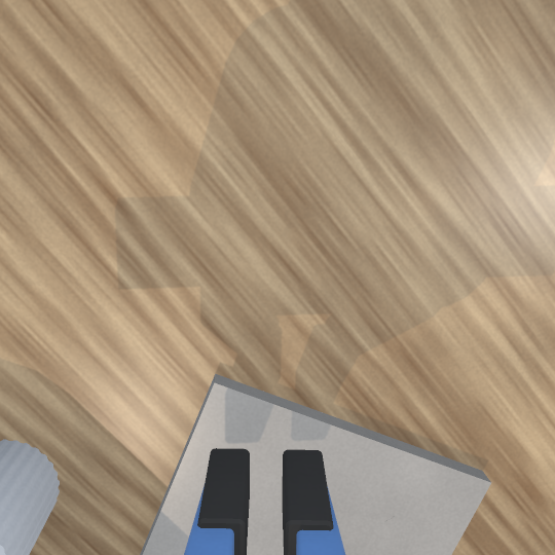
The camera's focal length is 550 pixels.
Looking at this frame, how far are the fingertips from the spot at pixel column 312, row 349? Roughly 2.9 cm.
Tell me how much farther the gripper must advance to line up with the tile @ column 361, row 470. Roughly 1.3 cm.
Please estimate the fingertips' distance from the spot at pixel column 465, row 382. Roughly 5.1 cm.
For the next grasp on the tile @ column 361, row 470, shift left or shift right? Right.
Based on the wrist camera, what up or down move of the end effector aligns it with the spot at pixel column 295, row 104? Up 7.1 cm.
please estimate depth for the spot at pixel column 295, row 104 Roughly 11.0 cm.
